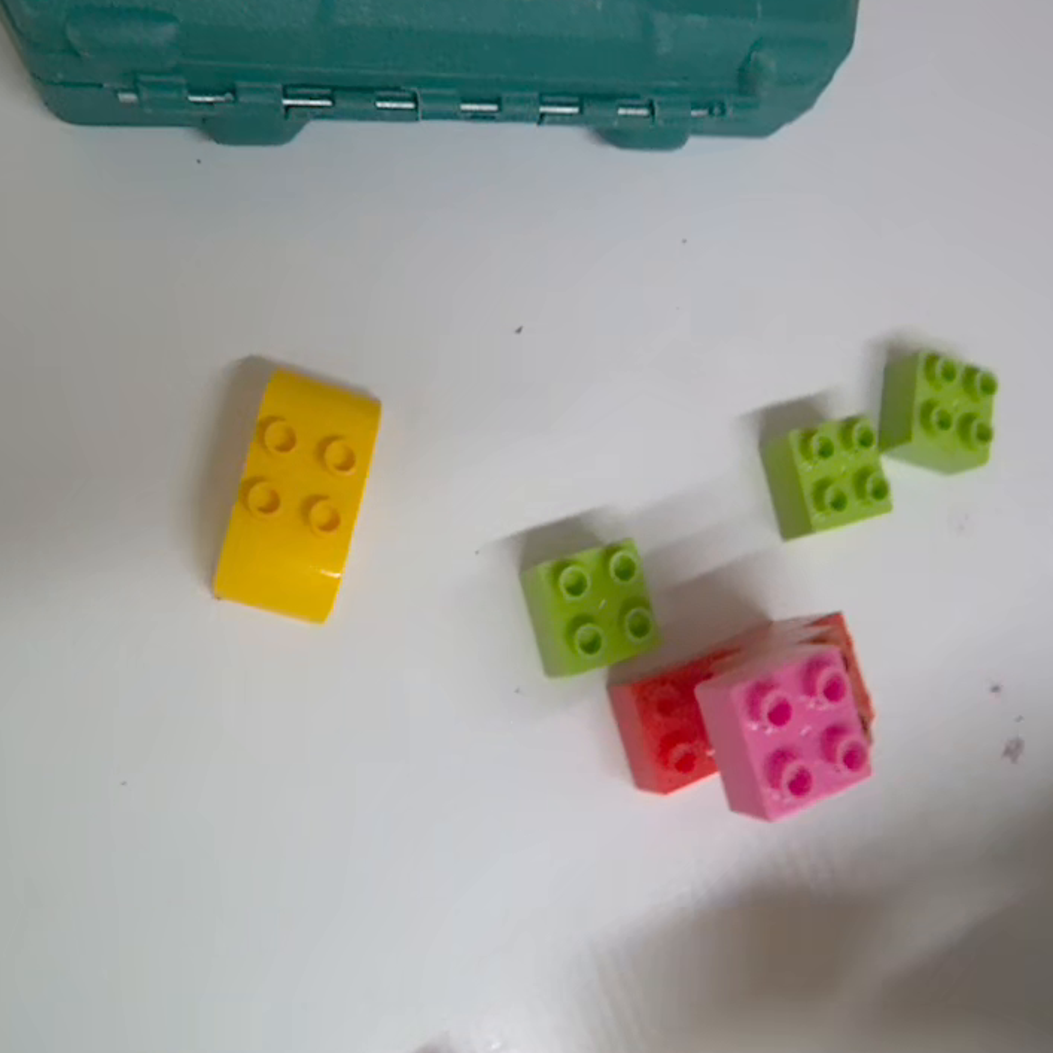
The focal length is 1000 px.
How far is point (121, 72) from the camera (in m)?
0.247
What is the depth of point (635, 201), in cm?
32.7
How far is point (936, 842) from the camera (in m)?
0.334
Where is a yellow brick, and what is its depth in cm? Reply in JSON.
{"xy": [315, 434], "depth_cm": 26.7}
